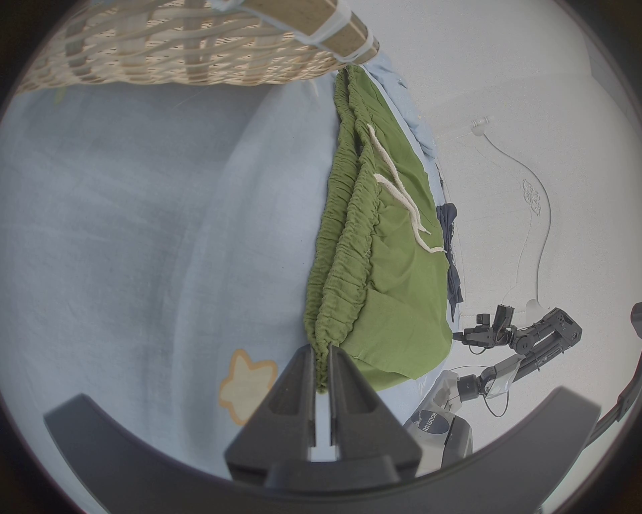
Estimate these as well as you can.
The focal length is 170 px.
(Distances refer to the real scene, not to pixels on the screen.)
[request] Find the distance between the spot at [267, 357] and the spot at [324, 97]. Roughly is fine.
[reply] 0.23 metres
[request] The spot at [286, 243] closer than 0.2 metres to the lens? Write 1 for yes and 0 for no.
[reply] 1
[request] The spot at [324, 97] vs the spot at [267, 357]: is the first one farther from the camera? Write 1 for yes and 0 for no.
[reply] 1
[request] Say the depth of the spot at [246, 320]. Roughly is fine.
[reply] 0.07 metres
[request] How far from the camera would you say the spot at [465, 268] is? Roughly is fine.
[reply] 0.80 metres
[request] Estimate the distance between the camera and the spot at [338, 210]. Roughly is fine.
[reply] 0.12 metres
